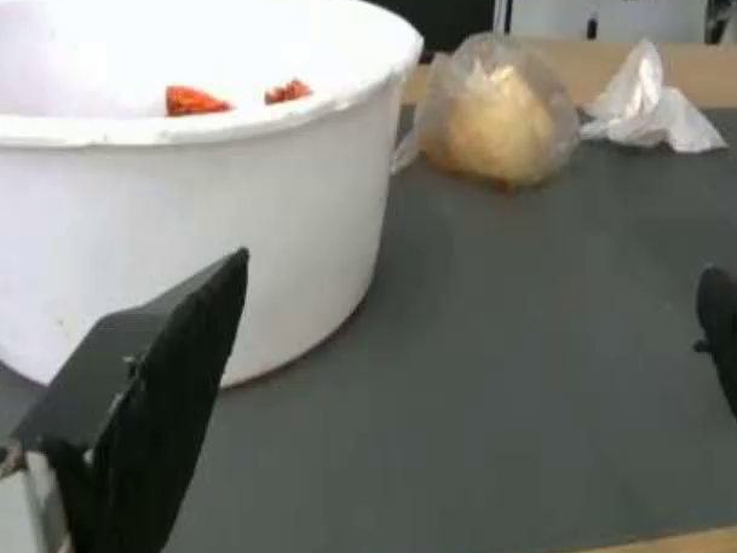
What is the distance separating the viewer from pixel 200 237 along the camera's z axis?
7.87 inches

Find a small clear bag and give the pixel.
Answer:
(497, 108)

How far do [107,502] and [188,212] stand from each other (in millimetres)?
122

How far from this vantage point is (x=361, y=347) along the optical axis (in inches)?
10.42

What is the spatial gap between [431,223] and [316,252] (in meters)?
0.138

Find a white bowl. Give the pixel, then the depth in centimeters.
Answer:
(136,151), 18.0 centimeters

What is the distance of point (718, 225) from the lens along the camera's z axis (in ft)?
1.195

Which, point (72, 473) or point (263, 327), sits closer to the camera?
point (72, 473)

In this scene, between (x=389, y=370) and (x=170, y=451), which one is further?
(x=389, y=370)

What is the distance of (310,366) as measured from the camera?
9.99 inches

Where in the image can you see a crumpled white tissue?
(650, 98)

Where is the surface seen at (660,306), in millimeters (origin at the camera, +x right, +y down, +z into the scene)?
(152, 12, 293)

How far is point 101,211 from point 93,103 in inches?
7.24

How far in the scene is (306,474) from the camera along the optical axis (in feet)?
0.691

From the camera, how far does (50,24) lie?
333 millimetres

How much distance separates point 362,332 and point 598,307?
0.121 metres

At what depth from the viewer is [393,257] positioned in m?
0.324

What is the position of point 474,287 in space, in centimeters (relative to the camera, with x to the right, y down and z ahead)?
(5.6, 0.4, 30.3)

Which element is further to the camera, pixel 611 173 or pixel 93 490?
pixel 611 173

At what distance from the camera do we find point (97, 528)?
80 millimetres
